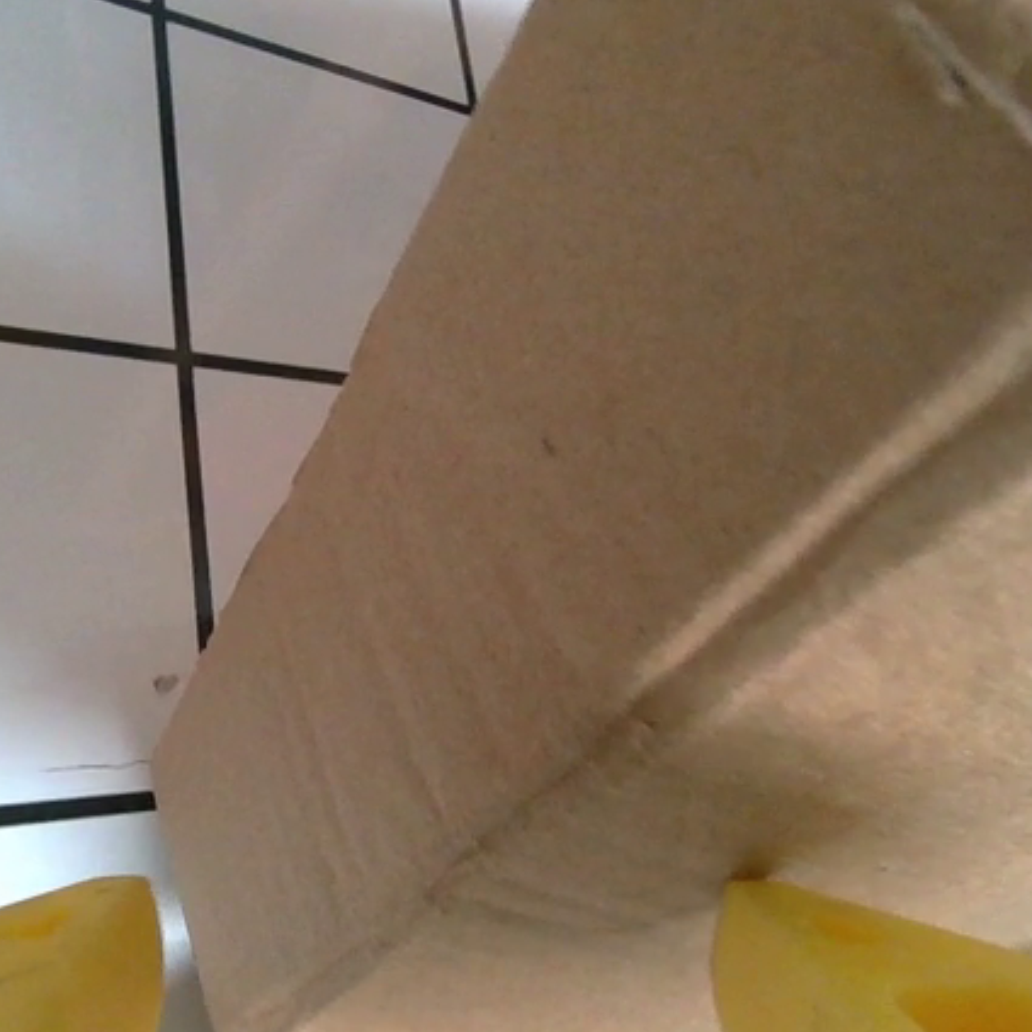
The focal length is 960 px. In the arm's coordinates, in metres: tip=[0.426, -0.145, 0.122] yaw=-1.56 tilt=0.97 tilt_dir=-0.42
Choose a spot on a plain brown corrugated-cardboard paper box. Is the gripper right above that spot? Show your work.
Plain brown corrugated-cardboard paper box: pixel (744, 520)
Where the gripper would land: (437, 925)
Offset right in the picture ≈ -0.004 m
Offset up in the picture ≈ 0.025 m
Picture right, in the arm's axes = (cos(yaw), sin(yaw)) = (cos(-1.56), sin(-1.56)) = (0.011, -1.000)
Picture up, in the arm's axes = (-sin(yaw), cos(yaw)) = (1.000, 0.011)
Move = offset right × picture right + offset up × picture up = -0.004 × (0.011, -1.000) + 0.025 × (1.000, 0.011) = (0.025, 0.004) m
Target = tip + move = (0.426, -0.145) + (0.025, 0.004) = (0.451, -0.141) m
Length of the move = √(0.025² + 0.004²) = 0.025 m
Lined up (within 0.02 m)? 0.025 ≥ 0.02, so no
